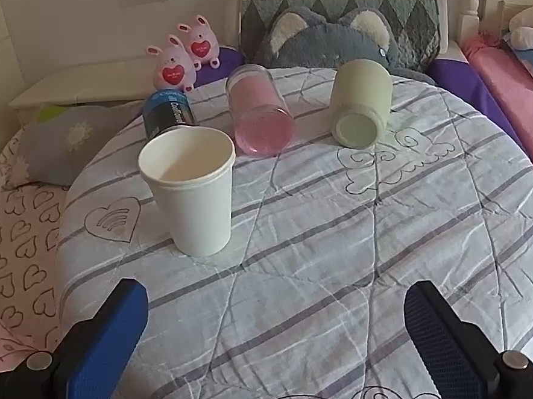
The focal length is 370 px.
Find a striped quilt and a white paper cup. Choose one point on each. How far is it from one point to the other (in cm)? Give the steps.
Striped quilt: pixel (342, 245), depth ≈ 31.7 cm
White paper cup: pixel (194, 191), depth ≈ 26.3 cm
Gap across the image ≈ 12.5 cm
Depth gap = 31.7 - 26.3 = 5.4 cm
Total distance = sqrt(gap across the image^2 + depth gap^2) = sqrt(12.5^2 + 5.4^2) = 13.6 cm
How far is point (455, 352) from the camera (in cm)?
7.7
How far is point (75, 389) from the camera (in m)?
0.064
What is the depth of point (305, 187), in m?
0.384
